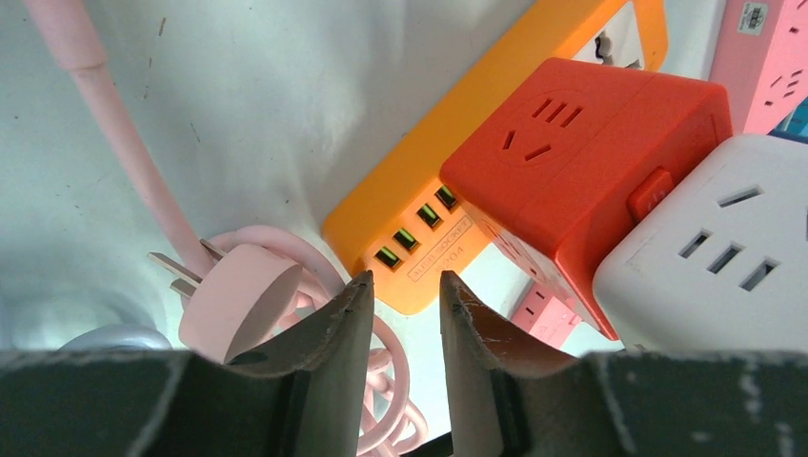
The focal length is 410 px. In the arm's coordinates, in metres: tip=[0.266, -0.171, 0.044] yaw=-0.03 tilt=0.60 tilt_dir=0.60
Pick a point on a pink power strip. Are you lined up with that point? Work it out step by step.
Pink power strip: at (761, 49)
Going straight down, the gripper lands at: (394, 271)
Error right in the picture ≈ 0.230 m
Error up in the picture ≈ 0.063 m
Picture right, in the arm's axes = (cos(yaw), sin(yaw)) = (cos(-0.03), sin(-0.03)) = (1.000, -0.030)
Picture up, in the arm's axes = (-sin(yaw), cos(yaw)) = (0.030, 1.000)
Move = error right * picture right + error up * picture up = 0.230 * (1.000, -0.030) + 0.063 * (0.030, 1.000) = (0.232, 0.056) m
New position = tip + move = (0.266, -0.171) + (0.232, 0.056) = (0.498, -0.115) m
Distance to move = sqrt(0.232^2 + 0.056^2) = 0.239 m
Lined up (within 0.02 m)? 0.239 >= 0.02, so no
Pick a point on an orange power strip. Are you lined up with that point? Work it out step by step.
Orange power strip: at (402, 232)
Going straight down, the gripper lands at: (394, 271)
Error right in the picture ≈ 0.006 m
Error up in the picture ≈ 0.014 m
Picture right, in the arm's axes = (cos(yaw), sin(yaw)) = (cos(-0.03), sin(-0.03)) = (1.000, -0.030)
Picture up, in the arm's axes = (-sin(yaw), cos(yaw)) = (0.030, 1.000)
Move = error right * picture right + error up * picture up = 0.006 * (1.000, -0.030) + 0.014 * (0.030, 1.000) = (0.006, 0.014) m
New position = tip + move = (0.266, -0.171) + (0.006, 0.014) = (0.272, -0.157) m
Distance to move = sqrt(0.006^2 + 0.014^2) = 0.015 m
Lined up (within 0.02 m)? 0.015 < 0.02, so yes
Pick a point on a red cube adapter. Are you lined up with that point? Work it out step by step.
Red cube adapter: at (571, 162)
Going straight down, the gripper lands at: (394, 271)
Error right in the picture ≈ 0.030 m
Error up in the picture ≈ 0.053 m
Picture right, in the arm's axes = (cos(yaw), sin(yaw)) = (cos(-0.03), sin(-0.03)) = (1.000, -0.030)
Picture up, in the arm's axes = (-sin(yaw), cos(yaw)) = (0.030, 1.000)
Move = error right * picture right + error up * picture up = 0.030 * (1.000, -0.030) + 0.053 * (0.030, 1.000) = (0.032, 0.052) m
New position = tip + move = (0.266, -0.171) + (0.032, 0.052) = (0.298, -0.119) m
Distance to move = sqrt(0.032^2 + 0.052^2) = 0.061 m
Lined up (within 0.02 m)? 0.061 >= 0.02, so no
